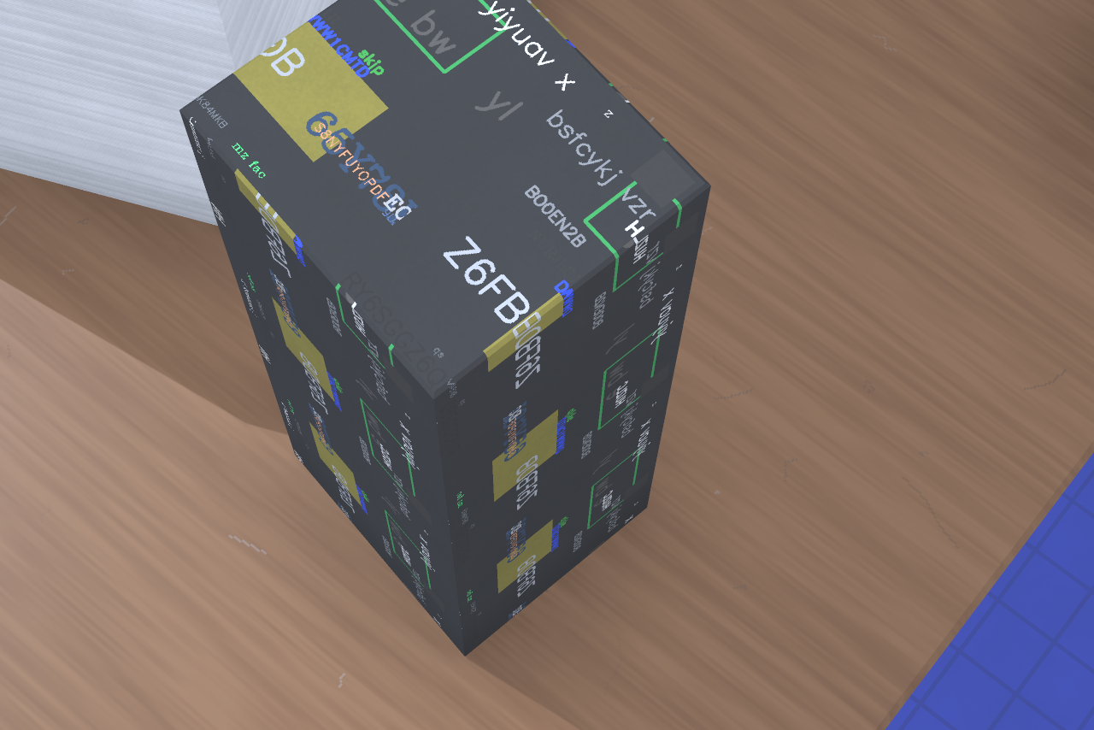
distance between point (953, 594) and the box at (456, 285) (cm): 23
distance between point (258, 417) and point (566, 121) (cm): 21
distance between point (312, 433) and point (286, 450) (cm): 6
distance between point (583, 487) and point (574, 30) (cm): 18
the box at (456, 285) depth from viewpoint (cm): 34
depth at point (583, 487) (cm): 46
distance camera to point (258, 417) (cm): 54
how much farther point (312, 433) is than point (566, 121) (cm): 13
